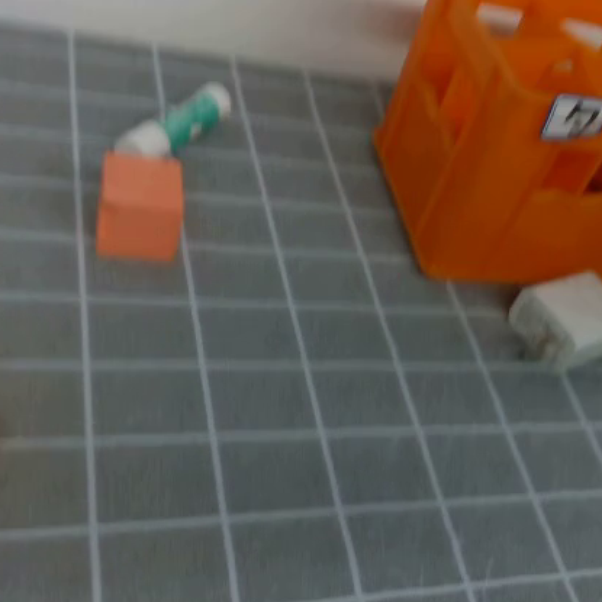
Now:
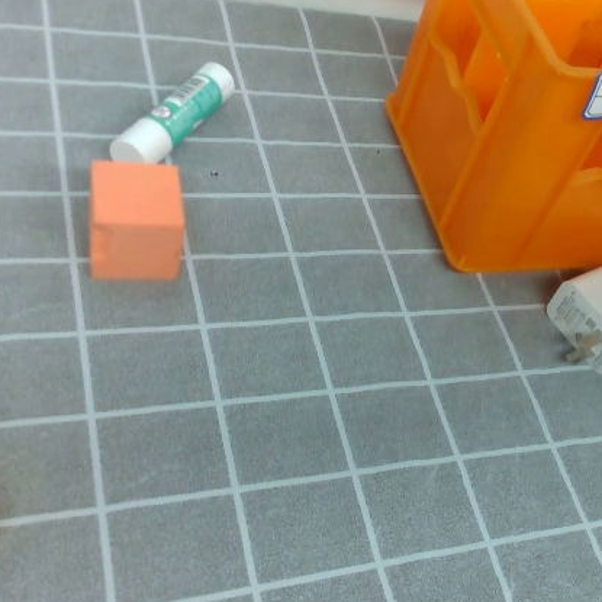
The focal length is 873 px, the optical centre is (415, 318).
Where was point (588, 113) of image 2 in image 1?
[545, 133]
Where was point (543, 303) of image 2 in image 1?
[505, 312]
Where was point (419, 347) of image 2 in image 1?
[389, 336]
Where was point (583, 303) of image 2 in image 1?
[540, 307]
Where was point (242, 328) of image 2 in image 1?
[229, 306]
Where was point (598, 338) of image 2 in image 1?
[552, 338]
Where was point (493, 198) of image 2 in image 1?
[461, 205]
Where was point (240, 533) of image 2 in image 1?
[214, 472]
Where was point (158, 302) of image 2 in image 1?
[154, 278]
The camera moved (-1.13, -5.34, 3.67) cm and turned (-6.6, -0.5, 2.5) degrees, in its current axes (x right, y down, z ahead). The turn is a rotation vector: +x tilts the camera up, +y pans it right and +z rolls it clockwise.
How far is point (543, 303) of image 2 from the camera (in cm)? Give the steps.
Same point in image 1: (505, 312)
Lens distortion: small
Without the rotation = (505, 312) rotated by (6.6, 0.5, -2.5) degrees = (511, 207)
Shift in y = 207 − 303 = -96 px
Pixels from centre = 207 − 318 = -111 px
Depth = (focal length × move down − pixels from centre × move ahead) / shift = (873 × (-5.34) − (-111) × 3.67) / (-96) = (-4661.82 − (-407.37)) / (-96) = -4254.45 / (-96) = 44.3 cm
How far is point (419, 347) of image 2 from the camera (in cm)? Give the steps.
Same point in image 1: (389, 336)
Lens distortion: small
Without the rotation = (389, 336) rotated by (6.6, 0.5, -2.5) degrees = (395, 236)
Shift in y = 236 − 347 = -111 px
Pixels from centre = 236 − 318 = -82 px
Depth = (focal length × move down − pixels from centre × move ahead) / shift = (873 × (-5.34) − (-82) × 3.67) / (-111) = (-4661.82 − (-300.94)) / (-111) = -4360.88 / (-111) = 39.3 cm
